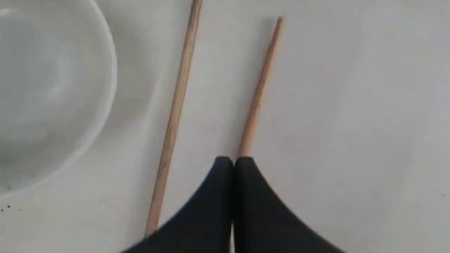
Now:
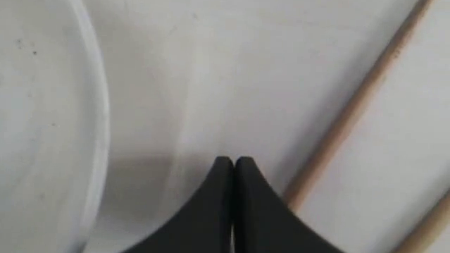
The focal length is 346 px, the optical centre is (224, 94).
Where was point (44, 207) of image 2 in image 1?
[47, 122]
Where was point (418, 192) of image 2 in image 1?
[263, 141]
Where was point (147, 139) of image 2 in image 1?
[107, 92]
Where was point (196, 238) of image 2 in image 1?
on the gripper
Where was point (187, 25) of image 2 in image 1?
[136, 31]
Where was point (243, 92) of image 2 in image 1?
[165, 72]
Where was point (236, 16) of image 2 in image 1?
[165, 29]
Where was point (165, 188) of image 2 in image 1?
[115, 121]
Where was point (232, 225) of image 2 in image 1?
on the gripper
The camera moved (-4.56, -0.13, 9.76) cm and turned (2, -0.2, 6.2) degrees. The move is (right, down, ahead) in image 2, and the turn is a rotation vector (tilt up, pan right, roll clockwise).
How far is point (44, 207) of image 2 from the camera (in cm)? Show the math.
In image 1: (47, 122)
Lens distortion: small
Corrected for the turn = (47, 122) rotated by (-2, 0.2, -6.2) degrees = (52, 153)
Shift in y = 153 − 207 = -54 px
Pixels from centre = 153 − 94 = 59 px
Depth = (focal length × move down − pixels from centre × move ahead) ÷ shift = (346 × (-0.13) − 59 × 9.76) ÷ (-54) = (-44.98 − 575.84) ÷ (-54) = -620.82 ÷ (-54) = 11.5 cm
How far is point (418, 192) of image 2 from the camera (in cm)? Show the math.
In image 1: (263, 141)
Lens distortion: small
Corrected for the turn = (263, 141) rotated by (-2, 0.2, -6.2) degrees = (270, 149)
Shift in x = 270 − 418 = -148 px
Pixels from centre = 270 − 224 = 46 px
Depth = (focal length × move right − pixels from centre × move ahead) ÷ shift = (346 × (-4.56) − 46 × 9.76) ÷ (-148) = (-1577.76 − 448.96) ÷ (-148) = -2026.72 ÷ (-148) = 13.7 cm
